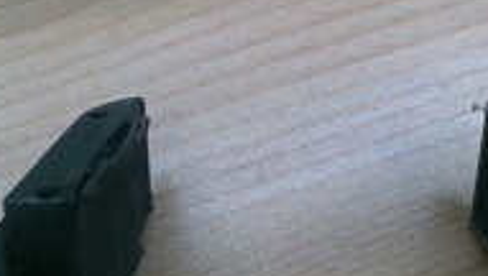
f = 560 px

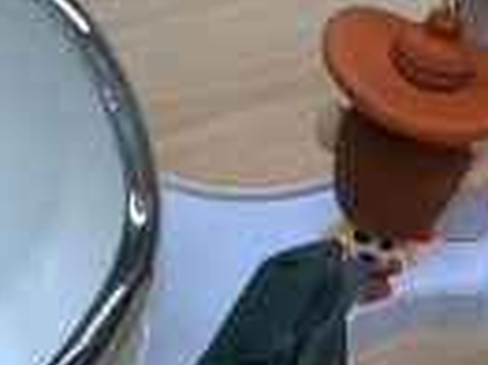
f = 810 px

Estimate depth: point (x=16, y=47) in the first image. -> Roughly 126 mm.
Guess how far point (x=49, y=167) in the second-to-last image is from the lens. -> Maybe 71 mm.
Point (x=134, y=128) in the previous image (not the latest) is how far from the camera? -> 84 mm, roughly.
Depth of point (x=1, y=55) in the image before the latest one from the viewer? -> About 125 mm from the camera.
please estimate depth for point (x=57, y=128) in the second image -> 179 mm or so.
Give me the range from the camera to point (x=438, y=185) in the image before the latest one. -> About 109 mm.
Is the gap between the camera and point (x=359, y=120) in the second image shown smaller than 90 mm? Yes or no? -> No.
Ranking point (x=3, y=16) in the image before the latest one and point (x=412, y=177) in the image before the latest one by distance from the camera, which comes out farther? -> Point (x=3, y=16) in the image before the latest one is further away.
